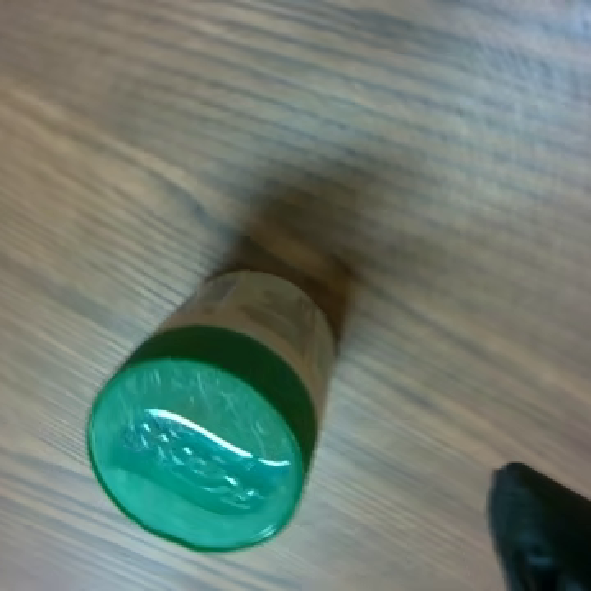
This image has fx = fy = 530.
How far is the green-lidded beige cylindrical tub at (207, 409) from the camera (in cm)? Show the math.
Real size ≈ 5.9 cm
Edge pixels: (117, 373), (316, 439)
Apparent size = √((316 - 117)² + (439 - 373)²) = 210 px
Distance from the camera = focal length · real size / apparent size = 530 · 5.9 / 210 = 14.9 cm
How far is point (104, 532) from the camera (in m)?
0.290
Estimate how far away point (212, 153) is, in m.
0.206
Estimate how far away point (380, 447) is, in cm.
23.0
